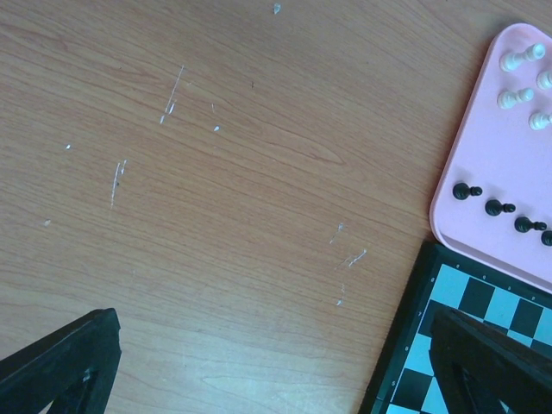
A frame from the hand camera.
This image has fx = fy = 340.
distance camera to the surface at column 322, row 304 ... 11.2 inches.
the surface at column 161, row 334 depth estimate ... 10.0 inches.
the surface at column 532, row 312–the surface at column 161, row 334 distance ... 13.3 inches.
